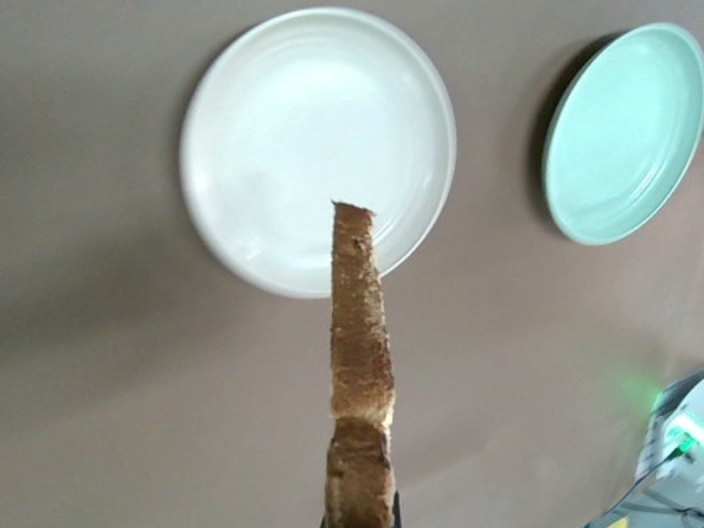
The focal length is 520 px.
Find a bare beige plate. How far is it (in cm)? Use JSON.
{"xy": [276, 148], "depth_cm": 35.1}
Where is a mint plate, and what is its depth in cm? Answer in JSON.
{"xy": [628, 134], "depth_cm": 50.8}
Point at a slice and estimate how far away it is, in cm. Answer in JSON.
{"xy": [362, 387], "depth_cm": 14.0}
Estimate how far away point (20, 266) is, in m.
0.327
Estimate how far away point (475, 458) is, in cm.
66.2
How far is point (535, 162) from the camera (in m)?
0.478
